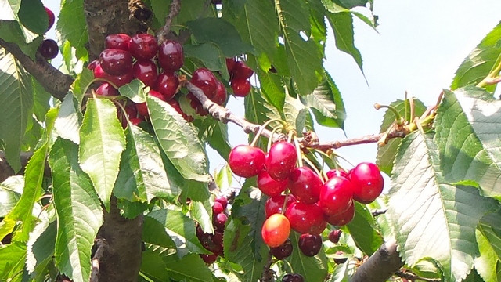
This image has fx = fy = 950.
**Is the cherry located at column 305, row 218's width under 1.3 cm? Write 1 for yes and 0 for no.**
0

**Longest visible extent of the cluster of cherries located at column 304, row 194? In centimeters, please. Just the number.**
8.0

